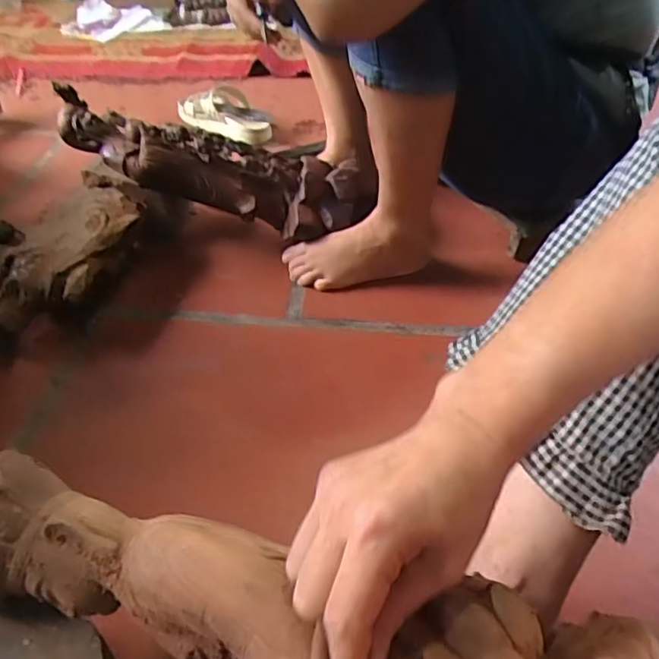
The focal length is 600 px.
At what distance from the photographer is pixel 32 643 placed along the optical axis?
352mm

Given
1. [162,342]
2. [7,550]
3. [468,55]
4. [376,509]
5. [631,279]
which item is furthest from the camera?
[162,342]

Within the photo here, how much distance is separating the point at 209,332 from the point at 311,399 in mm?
163

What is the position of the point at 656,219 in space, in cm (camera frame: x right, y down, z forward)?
(15.8, -5.3, 29.0)

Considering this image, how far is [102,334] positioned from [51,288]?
8.0cm

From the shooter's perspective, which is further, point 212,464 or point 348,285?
point 348,285

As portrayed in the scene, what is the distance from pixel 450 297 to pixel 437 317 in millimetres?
43

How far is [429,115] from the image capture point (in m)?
0.62

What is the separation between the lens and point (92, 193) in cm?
81.1

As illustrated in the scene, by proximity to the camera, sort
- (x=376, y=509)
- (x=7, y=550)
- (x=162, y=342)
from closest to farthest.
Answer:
1. (x=376, y=509)
2. (x=7, y=550)
3. (x=162, y=342)

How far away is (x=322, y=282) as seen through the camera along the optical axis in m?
0.80

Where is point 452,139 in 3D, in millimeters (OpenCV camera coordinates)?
(137, -211, 666)

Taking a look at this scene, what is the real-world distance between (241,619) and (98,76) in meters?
1.38

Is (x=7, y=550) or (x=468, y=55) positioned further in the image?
(x=468, y=55)

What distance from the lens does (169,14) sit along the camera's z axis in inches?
62.88

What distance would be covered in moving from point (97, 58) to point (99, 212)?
0.84 m

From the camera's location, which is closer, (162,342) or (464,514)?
(464,514)

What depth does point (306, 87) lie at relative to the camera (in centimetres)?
125.7

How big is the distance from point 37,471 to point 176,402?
0.979 feet

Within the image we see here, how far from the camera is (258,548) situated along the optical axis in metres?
0.32

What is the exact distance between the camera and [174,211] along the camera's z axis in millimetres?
853

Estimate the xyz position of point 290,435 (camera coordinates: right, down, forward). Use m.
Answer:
(-0.042, 0.113, 0.643)

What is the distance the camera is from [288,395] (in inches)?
27.08
